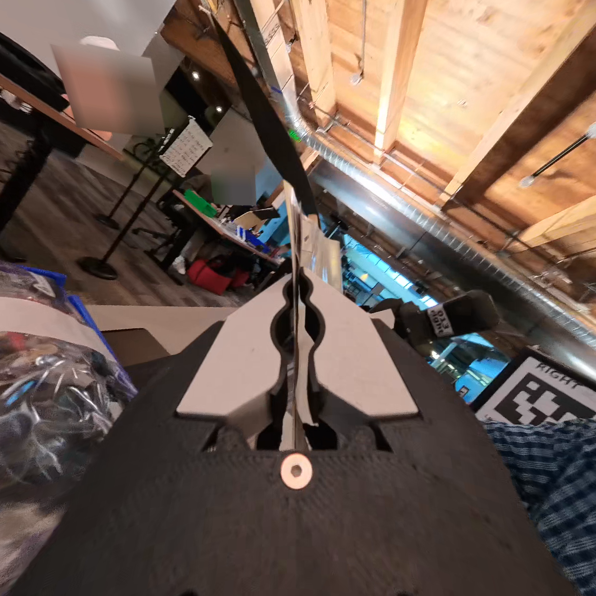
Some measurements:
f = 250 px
1. 1.2 metres — is pixel (585, 79) closer than that to the camera? Reply YES or NO.
NO.
2. Is pixel (505, 68) more in the foreground than pixel (411, 374)? Reply YES or NO.
NO.
3. Is pixel (421, 149) less than 3 metres out from the lens? Reply YES or NO.
NO.
